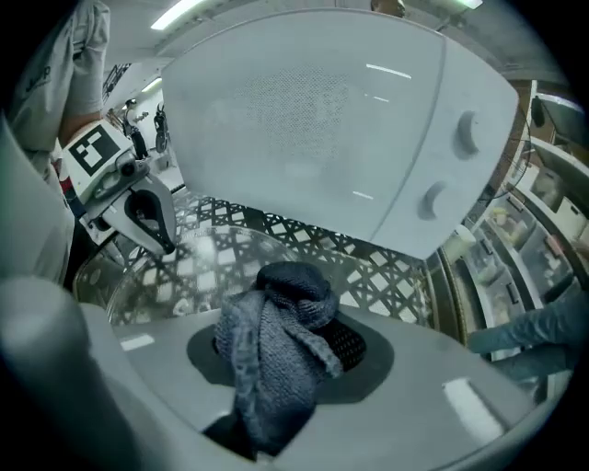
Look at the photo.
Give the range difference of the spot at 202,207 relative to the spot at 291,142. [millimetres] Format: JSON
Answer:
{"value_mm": 139}
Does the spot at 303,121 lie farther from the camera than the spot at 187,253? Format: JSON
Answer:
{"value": false}
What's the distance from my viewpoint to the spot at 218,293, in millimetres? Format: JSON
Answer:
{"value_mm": 140}
